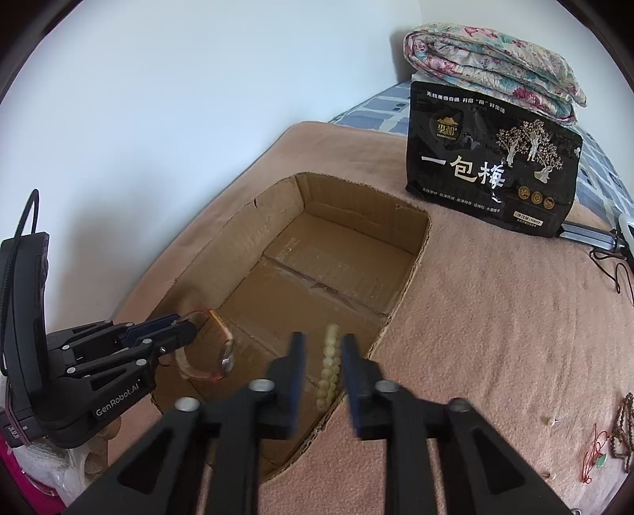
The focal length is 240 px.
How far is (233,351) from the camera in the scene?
0.702 ft

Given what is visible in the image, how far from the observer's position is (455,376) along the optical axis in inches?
6.69

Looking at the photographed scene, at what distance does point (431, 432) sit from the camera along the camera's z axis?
0.202 feet

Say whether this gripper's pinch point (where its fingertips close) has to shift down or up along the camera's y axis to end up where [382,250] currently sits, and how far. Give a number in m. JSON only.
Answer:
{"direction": "up", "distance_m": 0.062}

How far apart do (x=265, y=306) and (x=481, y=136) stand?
308 millimetres

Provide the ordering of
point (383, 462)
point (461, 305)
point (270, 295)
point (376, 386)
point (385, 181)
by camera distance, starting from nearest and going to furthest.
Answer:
point (376, 386) < point (383, 462) < point (461, 305) < point (270, 295) < point (385, 181)

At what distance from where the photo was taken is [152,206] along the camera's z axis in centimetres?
30.0

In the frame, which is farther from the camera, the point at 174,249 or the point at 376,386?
the point at 174,249

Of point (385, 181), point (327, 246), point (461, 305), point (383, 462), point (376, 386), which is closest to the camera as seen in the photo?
point (376, 386)

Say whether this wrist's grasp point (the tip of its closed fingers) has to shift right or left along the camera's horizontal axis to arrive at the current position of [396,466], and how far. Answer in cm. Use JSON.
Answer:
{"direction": "right", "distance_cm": 1.8}

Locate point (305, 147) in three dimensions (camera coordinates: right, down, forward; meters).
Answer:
(-0.025, -0.236, 0.408)

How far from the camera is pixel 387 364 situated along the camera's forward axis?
0.623 feet

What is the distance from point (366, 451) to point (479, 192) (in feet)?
0.981

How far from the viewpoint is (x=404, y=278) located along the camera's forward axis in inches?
8.87

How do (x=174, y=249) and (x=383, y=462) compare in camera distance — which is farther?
(x=174, y=249)

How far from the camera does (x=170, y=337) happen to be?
0.482ft

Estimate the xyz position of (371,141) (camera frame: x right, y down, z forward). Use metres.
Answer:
(0.093, -0.241, 0.385)

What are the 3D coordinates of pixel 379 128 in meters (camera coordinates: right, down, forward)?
(0.130, -0.320, 0.451)

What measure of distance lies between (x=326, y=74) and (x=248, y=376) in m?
0.641

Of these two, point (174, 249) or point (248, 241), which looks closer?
point (248, 241)

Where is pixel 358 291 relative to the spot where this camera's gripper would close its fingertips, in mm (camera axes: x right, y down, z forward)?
(35, -21, 97)

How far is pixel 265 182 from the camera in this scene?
36.9 centimetres

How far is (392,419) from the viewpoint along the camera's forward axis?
0.062 m

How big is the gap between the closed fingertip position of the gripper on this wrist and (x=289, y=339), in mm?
91

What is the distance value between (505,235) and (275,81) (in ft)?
1.568

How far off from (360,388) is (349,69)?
2.444ft

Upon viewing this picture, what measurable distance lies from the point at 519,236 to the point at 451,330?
173 mm
